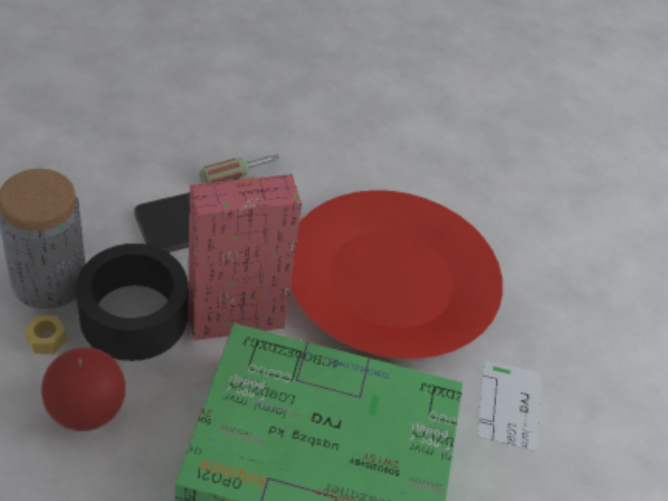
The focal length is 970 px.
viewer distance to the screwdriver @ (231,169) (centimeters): 104.6
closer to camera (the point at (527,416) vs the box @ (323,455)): box @ (323,455)
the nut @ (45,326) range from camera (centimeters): 89.5
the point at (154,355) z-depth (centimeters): 89.6
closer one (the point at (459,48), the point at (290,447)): point at (290,447)
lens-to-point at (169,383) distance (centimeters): 88.1
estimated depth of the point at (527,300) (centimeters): 100.1
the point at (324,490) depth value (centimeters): 76.6
